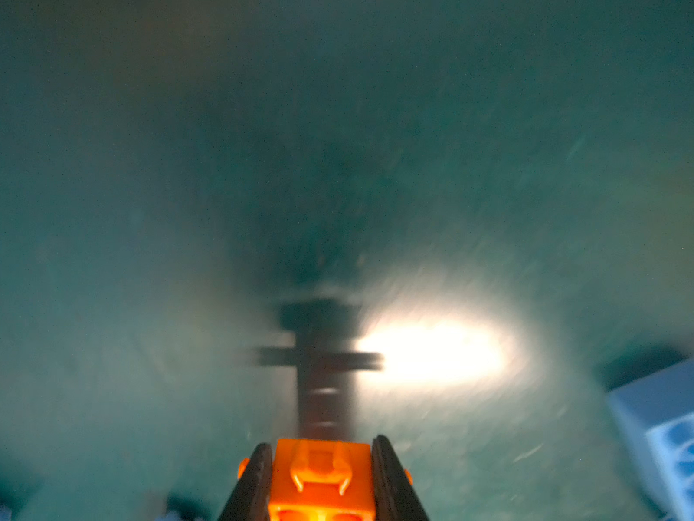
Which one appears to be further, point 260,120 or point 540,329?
point 540,329

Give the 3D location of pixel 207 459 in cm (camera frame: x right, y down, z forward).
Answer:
(-7.5, 10.0, 14.1)

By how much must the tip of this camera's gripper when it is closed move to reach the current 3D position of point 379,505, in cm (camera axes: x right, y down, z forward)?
(2.0, -0.1, -1.8)

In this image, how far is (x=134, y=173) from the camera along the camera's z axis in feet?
0.333

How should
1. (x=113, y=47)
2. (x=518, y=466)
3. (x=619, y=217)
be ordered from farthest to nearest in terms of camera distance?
(x=518, y=466), (x=619, y=217), (x=113, y=47)

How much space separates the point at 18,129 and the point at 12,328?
8.6 cm

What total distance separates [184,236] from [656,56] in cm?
15.7

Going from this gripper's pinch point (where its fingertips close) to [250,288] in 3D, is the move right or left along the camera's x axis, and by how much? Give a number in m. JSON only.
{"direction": "left", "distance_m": 0.028}

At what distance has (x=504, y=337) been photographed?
124mm

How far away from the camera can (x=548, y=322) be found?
4.82 inches

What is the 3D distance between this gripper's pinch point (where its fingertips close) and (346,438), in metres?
0.056

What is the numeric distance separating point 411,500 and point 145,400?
133 millimetres

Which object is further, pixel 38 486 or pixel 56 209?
pixel 38 486

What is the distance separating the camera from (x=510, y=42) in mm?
96

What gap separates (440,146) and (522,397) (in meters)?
0.105

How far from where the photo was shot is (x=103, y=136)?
0.098 metres

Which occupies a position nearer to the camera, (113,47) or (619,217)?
(113,47)

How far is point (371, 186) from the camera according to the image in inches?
4.17

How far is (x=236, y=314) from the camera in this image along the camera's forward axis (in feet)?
0.387

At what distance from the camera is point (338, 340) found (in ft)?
0.402

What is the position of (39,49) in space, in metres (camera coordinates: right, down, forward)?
(-0.101, -0.065, 0.090)

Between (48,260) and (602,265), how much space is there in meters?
0.216

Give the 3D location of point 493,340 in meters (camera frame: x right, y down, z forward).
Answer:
(0.059, 0.031, 0.124)

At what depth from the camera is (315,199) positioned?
0.348 feet

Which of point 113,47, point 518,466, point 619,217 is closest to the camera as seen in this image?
point 113,47

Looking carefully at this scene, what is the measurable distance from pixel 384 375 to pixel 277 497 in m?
0.066

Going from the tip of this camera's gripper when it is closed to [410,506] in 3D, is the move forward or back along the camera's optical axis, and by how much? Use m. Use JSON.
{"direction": "back", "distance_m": 0.025}
